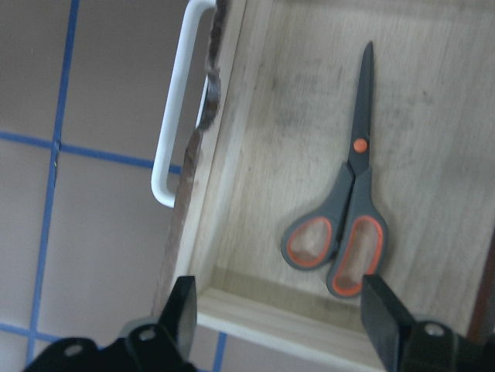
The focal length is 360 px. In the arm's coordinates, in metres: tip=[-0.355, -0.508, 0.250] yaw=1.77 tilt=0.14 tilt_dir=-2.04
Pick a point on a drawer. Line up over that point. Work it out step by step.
Drawer: at (261, 168)
Spot straight below the gripper: (282, 257)
Gap right in the picture ≈ -0.017 m
Gap up in the picture ≈ 0.070 m
Picture right, in the arm's axes = (cos(yaw), sin(yaw)) = (cos(1.77), sin(1.77)) = (-0.198, 0.980)
Picture up, in the arm's axes = (-sin(yaw), cos(yaw)) = (-0.980, -0.198)
Move = gap right * picture right + gap up * picture up = -0.017 * (-0.198, 0.980) + 0.070 * (-0.980, -0.198) = (-0.065, -0.031) m
New position = tip + move = (-0.355, -0.508) + (-0.065, -0.031) = (-0.420, -0.539) m
Distance to move = sqrt((-0.065)^2 + (-0.031)^2) = 0.072 m
Lined up to begin with (within 0.02 m)? 0.072 >= 0.02, so no
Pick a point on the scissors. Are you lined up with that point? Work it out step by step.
Scissors: at (346, 228)
Spot straight below the gripper: (282, 257)
Gap right in the picture ≈ 0.048 m
Gap up in the picture ≈ 0.023 m
Picture right, in the arm's axes = (cos(yaw), sin(yaw)) = (cos(1.77), sin(1.77)) = (-0.198, 0.980)
Picture up, in the arm's axes = (-sin(yaw), cos(yaw)) = (-0.980, -0.198)
Move = gap right * picture right + gap up * picture up = 0.048 * (-0.198, 0.980) + 0.023 * (-0.980, -0.198) = (-0.032, 0.042) m
New position = tip + move = (-0.355, -0.508) + (-0.032, 0.042) = (-0.387, -0.466) m
Distance to move = sqrt((-0.032)^2 + 0.042^2) = 0.053 m
Lined up (within 0.02 m)? 0.053 >= 0.02, so no
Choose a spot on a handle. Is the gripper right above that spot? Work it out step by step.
Handle: at (363, 246)
Spot straight below the gripper: (282, 257)
Gap right in the picture ≈ 0.061 m
Gap up in the picture ≈ 0.009 m
Picture right, in the arm's axes = (cos(yaw), sin(yaw)) = (cos(1.77), sin(1.77)) = (-0.198, 0.980)
Picture up, in the arm's axes = (-sin(yaw), cos(yaw)) = (-0.980, -0.198)
Move = gap right * picture right + gap up * picture up = 0.061 * (-0.198, 0.980) + 0.009 * (-0.980, -0.198) = (-0.021, 0.058) m
New position = tip + move = (-0.355, -0.508) + (-0.021, 0.058) = (-0.376, -0.450) m
Distance to move = sqrt((-0.021)^2 + 0.058^2) = 0.062 m
Lined up (within 0.02 m)? 0.062 >= 0.02, so no
